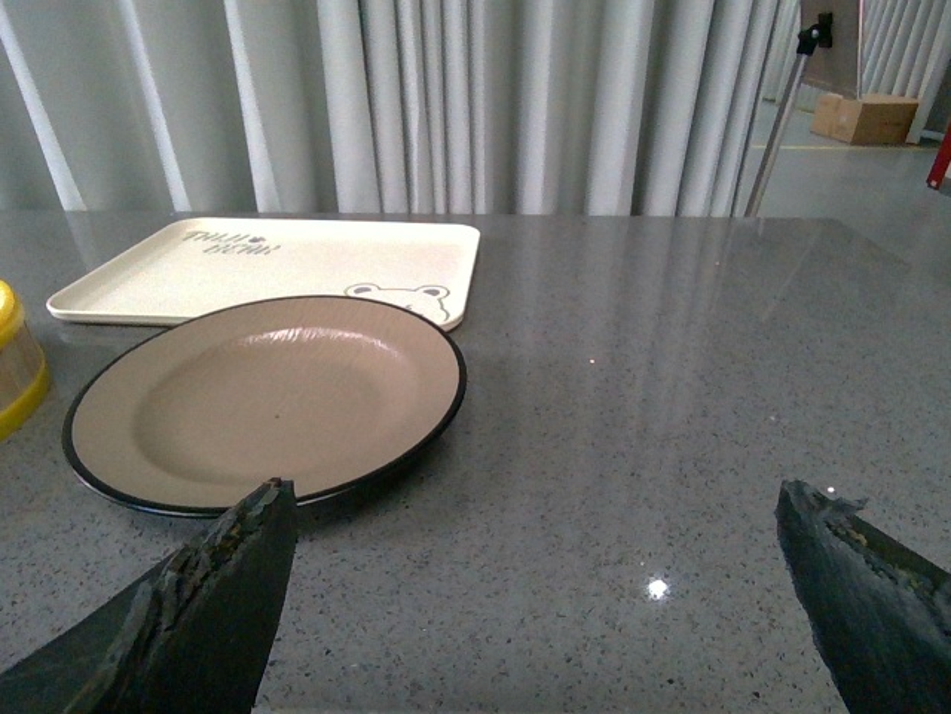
[INFO] tool tip to the taupe plate @ [315, 393]: 0.310 metres
